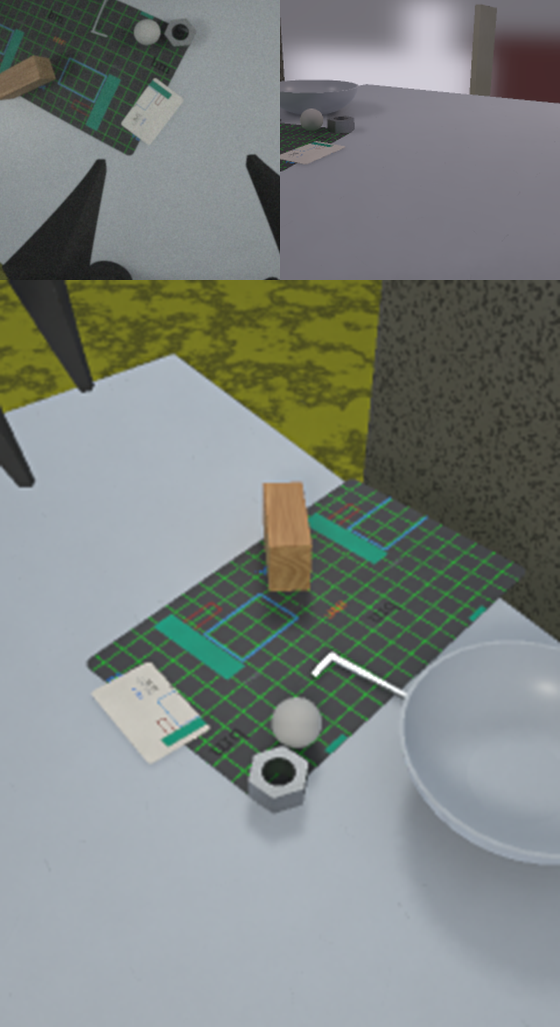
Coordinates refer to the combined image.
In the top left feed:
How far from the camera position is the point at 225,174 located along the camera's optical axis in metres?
0.412

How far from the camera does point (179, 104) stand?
0.401 m

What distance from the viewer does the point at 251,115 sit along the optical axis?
0.390 m

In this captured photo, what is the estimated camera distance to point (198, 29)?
37.9 cm

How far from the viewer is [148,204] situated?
439mm

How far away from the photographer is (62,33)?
408mm

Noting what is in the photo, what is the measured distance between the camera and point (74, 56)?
1.349 ft

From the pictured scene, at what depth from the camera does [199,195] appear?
1.392 feet

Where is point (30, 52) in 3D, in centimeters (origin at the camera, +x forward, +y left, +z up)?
(42.1, 18.1, 14.1)
